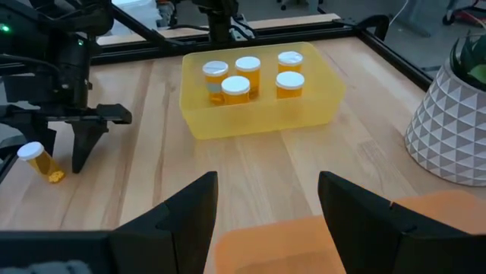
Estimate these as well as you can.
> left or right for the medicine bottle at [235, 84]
Left, judging by the image.
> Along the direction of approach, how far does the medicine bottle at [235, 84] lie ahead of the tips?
About 29.4 cm, forward only.
